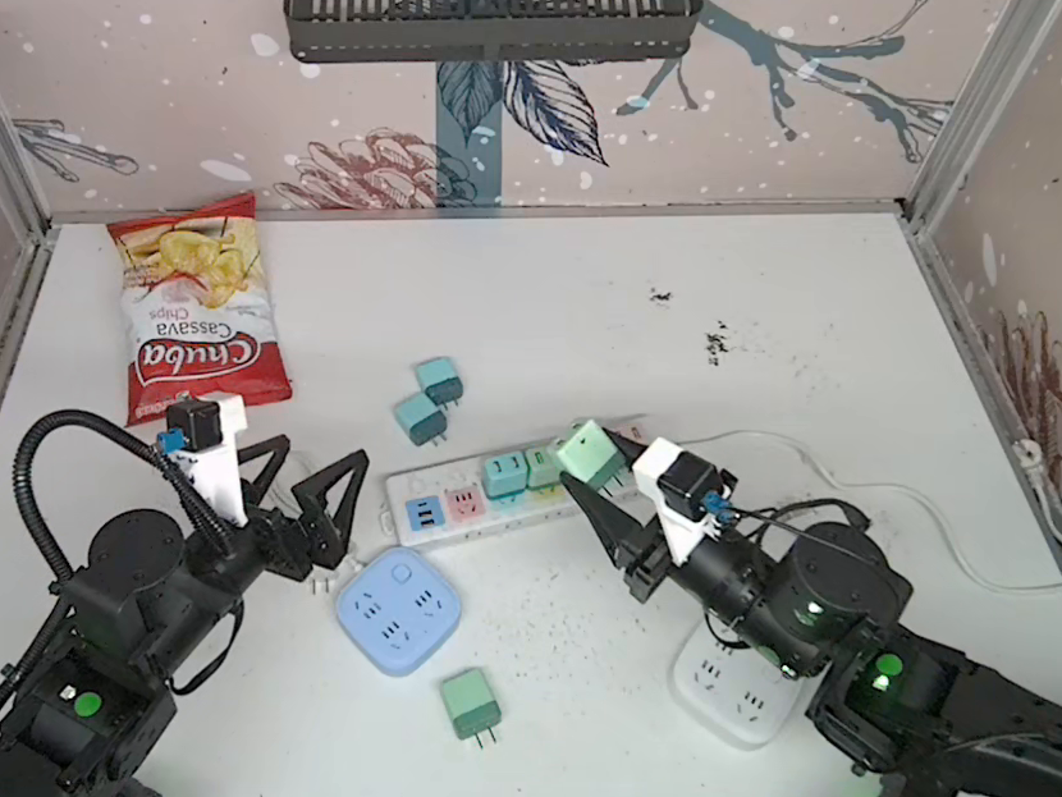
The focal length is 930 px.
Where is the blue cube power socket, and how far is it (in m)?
(396, 603), 0.877 m
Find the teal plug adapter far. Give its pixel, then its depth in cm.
(439, 375), 104.5 cm
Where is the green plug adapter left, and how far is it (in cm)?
(476, 714), 81.5 cm
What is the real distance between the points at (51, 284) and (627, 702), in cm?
83.0
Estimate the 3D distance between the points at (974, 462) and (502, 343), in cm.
52.1
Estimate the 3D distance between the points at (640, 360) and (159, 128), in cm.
65.8
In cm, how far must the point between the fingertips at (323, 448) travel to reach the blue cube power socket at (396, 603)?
21.9
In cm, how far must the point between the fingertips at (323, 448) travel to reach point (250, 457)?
5.9
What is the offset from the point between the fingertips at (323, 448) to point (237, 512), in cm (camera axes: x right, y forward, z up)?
-5.0, -8.8, -3.0
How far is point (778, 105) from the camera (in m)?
1.160
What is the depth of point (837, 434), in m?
1.010
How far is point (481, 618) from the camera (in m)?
0.889
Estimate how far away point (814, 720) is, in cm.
59.9
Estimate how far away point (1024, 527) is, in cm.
92.8
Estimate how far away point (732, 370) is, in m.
1.080
